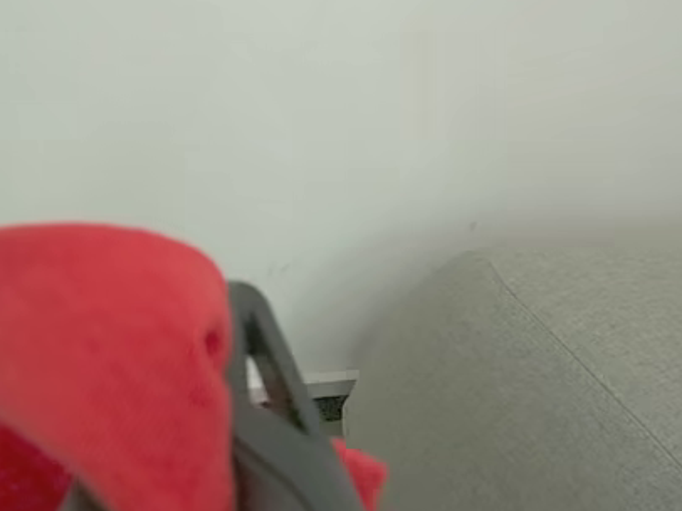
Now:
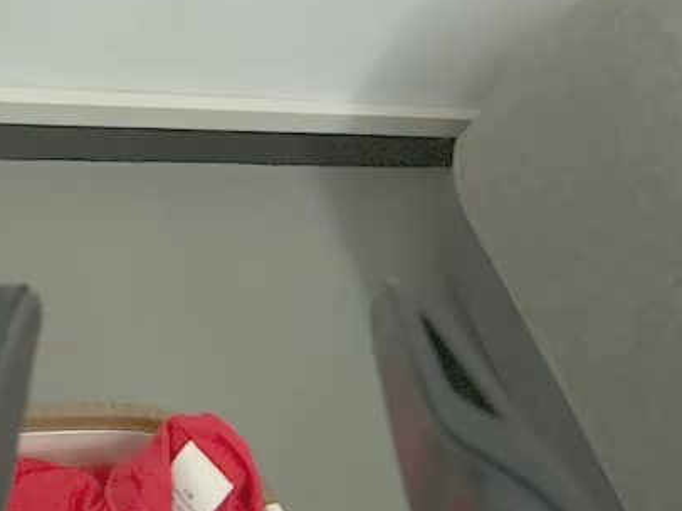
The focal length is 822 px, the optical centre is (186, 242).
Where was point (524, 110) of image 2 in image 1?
[380, 383]
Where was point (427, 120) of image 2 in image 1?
[321, 384]
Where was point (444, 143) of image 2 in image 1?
[337, 402]
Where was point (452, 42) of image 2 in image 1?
[331, 321]
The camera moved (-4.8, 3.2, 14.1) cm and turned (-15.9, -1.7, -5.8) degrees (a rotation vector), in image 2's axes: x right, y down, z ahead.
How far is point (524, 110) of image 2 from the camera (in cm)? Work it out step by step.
In image 1: (380, 383)
Lens distortion: small
Without the rotation = (380, 383) rotated by (15.9, 1.7, 5.8) degrees = (400, 174)
Disparity in x = 400 - 524 = -124 px
Pixels from centre = 400 - 186 = 214 px
Depth = (focal length * move right - pixels from centre * move ahead) / disparity = (822 * (-4.8) - 214 * 14.1) / (-124) = (-3945.6 - 3017.4) / (-124) = -6963 / (-124) = 56.2 cm
